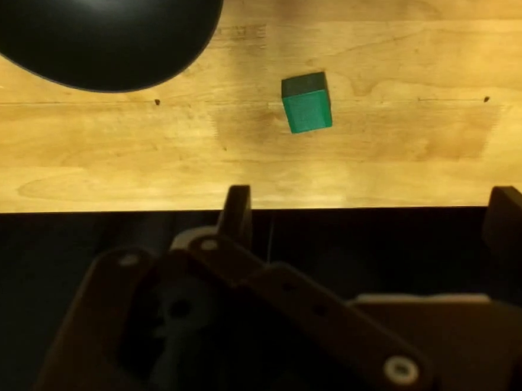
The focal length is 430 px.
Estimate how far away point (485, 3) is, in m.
0.344
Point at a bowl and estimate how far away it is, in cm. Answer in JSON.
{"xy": [89, 34], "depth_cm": 32.2}
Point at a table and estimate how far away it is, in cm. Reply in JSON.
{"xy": [397, 167], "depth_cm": 46.7}
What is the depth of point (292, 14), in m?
0.350
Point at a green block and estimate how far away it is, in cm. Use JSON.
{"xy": [307, 105], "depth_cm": 37.6}
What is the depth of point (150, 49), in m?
0.323
